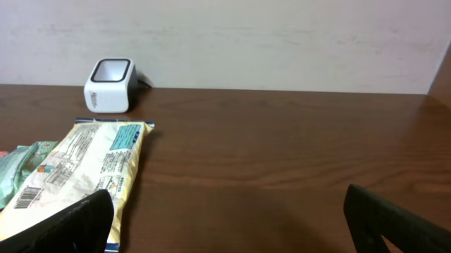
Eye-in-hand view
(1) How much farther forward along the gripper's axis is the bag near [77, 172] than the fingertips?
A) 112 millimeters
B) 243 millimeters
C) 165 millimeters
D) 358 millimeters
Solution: C
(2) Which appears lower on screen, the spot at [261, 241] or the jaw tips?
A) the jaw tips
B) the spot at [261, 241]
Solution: B
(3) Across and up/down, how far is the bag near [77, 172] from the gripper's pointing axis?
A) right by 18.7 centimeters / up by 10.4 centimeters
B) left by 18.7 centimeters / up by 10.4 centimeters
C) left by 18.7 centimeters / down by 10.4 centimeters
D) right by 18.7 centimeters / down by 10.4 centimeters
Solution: C
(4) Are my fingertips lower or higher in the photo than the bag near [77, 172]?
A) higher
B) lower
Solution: B
